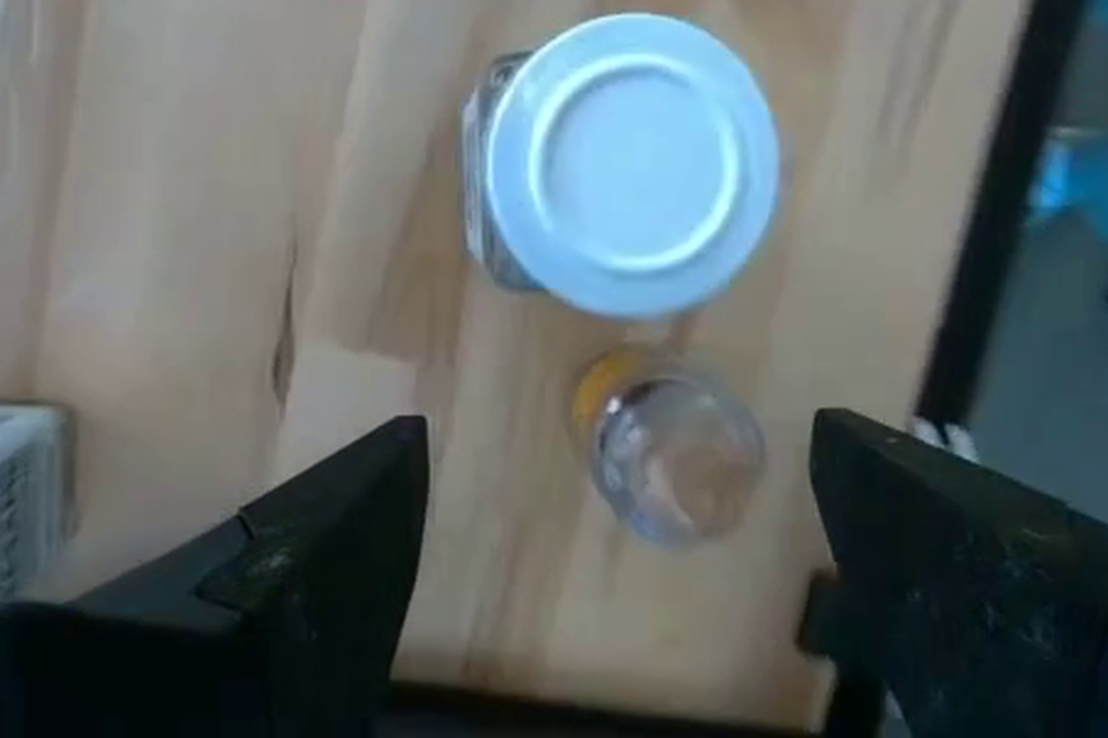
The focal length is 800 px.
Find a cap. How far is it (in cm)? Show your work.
Location: (634, 130)
Endpoints: (632, 15), (632, 316)
Size in the image = 316 − 15 = 301 px
True size ≈ 4.3 cm
Depth = focal length × true size / size in the image = 800 × 4.3 / 301 = 11.4 cm
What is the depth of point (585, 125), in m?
0.116
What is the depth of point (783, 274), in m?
0.235
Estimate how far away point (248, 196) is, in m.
0.211
